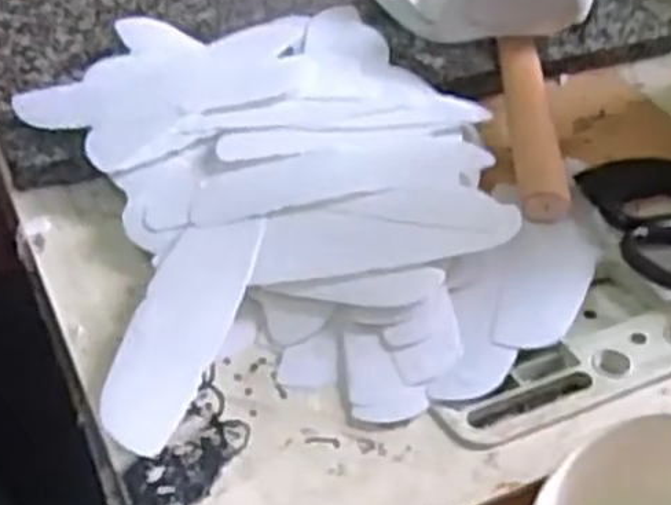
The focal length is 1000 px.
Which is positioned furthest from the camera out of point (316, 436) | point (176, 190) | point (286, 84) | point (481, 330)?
point (286, 84)

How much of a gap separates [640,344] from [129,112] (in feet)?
0.965

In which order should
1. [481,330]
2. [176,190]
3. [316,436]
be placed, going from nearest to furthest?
[316,436], [481,330], [176,190]

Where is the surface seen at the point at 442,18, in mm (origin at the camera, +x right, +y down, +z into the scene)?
(68, -150, 633)

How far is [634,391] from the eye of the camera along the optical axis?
0.448 m

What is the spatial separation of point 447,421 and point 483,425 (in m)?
0.017

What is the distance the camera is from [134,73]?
58.0cm

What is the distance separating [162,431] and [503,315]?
0.168 meters

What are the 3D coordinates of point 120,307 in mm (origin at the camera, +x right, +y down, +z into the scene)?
(-100, 26, 481)

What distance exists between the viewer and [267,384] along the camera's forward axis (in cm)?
44.5

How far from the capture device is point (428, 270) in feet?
1.561

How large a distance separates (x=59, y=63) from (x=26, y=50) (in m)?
0.024

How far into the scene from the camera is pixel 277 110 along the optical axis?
55.9 centimetres

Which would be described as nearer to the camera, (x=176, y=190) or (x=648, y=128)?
(x=176, y=190)

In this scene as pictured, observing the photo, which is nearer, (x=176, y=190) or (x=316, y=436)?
(x=316, y=436)

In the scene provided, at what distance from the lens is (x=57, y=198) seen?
1.773 ft

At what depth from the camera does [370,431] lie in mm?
426

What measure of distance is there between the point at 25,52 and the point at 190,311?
0.253 m

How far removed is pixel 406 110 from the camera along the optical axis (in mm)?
578

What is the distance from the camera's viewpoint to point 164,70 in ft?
1.909

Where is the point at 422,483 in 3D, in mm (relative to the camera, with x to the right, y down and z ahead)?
(35, 93, 406)

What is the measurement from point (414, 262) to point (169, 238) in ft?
0.396
